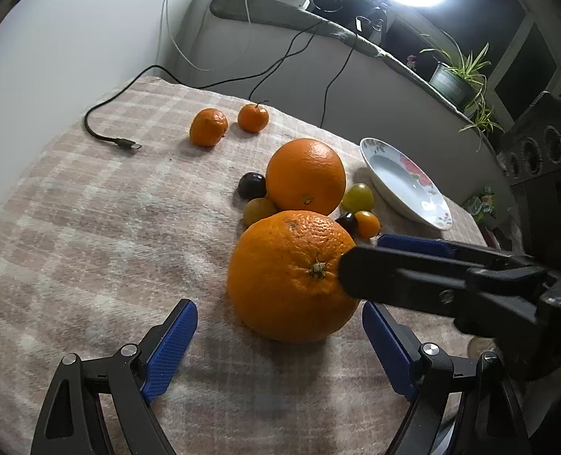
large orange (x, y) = 293,276
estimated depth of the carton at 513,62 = Not in frame
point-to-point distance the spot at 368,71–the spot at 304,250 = 60.1 centimetres
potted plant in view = Y
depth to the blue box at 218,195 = Not in view
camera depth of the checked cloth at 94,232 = 12.4 centimetres
